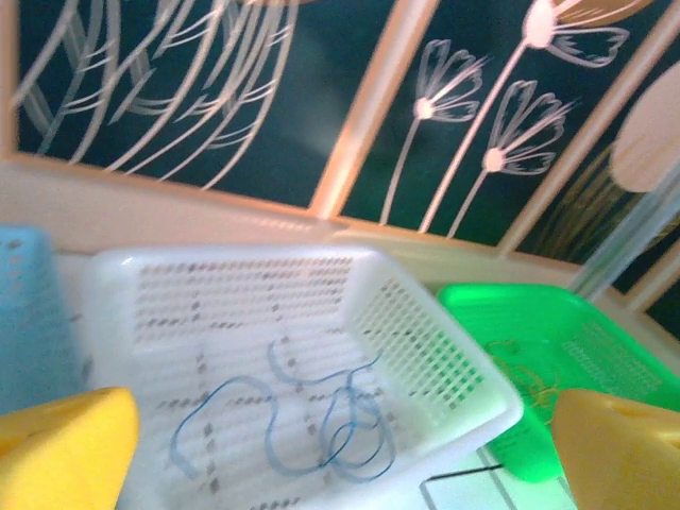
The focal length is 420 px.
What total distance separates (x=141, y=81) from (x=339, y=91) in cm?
19.7

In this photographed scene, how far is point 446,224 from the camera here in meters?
0.635

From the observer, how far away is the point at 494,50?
0.483 metres

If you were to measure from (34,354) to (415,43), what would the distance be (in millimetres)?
474

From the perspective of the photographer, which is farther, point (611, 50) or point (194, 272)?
point (611, 50)

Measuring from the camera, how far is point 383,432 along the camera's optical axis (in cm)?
43.7

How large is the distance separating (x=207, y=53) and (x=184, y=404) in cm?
32.5

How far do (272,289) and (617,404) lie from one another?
1.357ft

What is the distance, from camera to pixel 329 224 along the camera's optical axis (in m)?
0.562

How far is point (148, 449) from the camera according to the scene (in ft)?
1.082

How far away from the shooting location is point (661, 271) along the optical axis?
0.745m

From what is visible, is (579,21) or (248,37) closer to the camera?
(248,37)

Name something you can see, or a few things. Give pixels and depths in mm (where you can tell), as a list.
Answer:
- blue cables (338,453)
- white basket (425,340): 483 mm

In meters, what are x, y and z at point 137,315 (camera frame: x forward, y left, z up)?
(0.382, 0.183, -0.053)

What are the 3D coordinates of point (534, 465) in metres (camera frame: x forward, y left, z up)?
(0.434, -0.205, -0.217)

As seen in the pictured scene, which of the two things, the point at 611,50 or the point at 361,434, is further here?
the point at 611,50

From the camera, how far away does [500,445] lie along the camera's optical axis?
18.22 inches

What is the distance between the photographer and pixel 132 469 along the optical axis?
0.732 feet
